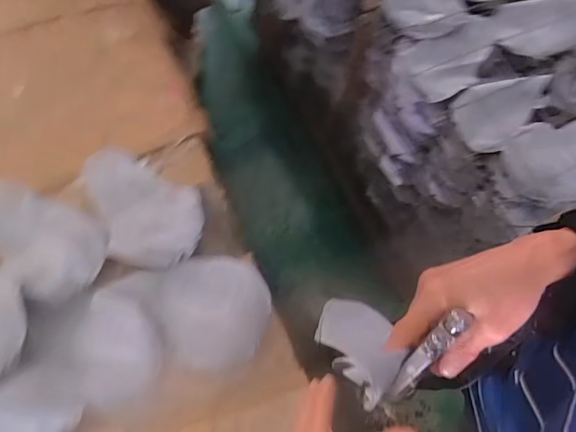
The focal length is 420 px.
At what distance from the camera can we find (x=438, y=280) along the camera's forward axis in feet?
1.156

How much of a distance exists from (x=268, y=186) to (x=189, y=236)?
849 mm

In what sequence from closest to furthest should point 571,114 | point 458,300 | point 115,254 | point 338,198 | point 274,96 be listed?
point 458,300
point 115,254
point 571,114
point 338,198
point 274,96

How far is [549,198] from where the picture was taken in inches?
32.33

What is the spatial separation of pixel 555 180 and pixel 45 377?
35.31 inches

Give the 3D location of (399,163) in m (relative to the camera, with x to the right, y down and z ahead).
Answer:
(0.280, -0.133, 1.068)

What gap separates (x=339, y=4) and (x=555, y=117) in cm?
59.4

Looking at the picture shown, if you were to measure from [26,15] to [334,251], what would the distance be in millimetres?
1046

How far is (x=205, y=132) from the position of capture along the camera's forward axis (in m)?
0.828

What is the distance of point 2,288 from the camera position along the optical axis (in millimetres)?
607

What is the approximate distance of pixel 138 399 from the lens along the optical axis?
588 mm

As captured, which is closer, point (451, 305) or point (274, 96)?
point (451, 305)

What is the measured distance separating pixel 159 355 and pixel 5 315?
21.6 centimetres

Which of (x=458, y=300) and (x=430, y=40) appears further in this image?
(x=430, y=40)

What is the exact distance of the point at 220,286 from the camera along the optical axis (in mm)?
649

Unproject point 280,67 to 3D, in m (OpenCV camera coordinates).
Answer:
(-0.031, -0.651, 1.856)

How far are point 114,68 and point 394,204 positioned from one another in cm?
81.3

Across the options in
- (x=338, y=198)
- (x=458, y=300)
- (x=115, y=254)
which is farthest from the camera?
(x=338, y=198)

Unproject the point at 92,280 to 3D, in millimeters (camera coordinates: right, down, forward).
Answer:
(-297, 97, 646)

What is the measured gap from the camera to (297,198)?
1.510m

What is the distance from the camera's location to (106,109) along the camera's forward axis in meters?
0.825

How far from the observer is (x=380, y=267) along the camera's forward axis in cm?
138.0

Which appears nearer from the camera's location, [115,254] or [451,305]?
[451,305]
